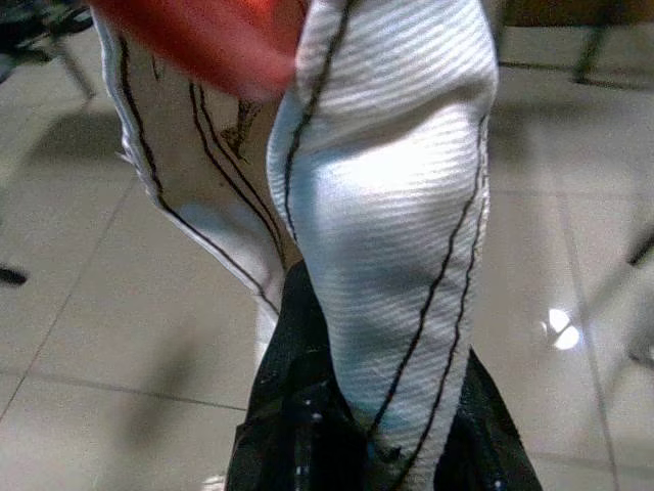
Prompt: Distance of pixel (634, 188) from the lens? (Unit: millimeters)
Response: 867 mm.

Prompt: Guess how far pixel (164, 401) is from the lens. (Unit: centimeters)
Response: 82.8 cm.

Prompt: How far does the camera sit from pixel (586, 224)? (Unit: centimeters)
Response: 84.8 cm.

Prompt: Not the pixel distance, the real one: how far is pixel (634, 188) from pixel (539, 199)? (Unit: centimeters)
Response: 19.6 cm.

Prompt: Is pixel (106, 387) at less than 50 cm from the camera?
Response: No.

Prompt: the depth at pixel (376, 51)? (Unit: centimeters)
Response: 6.5 cm.

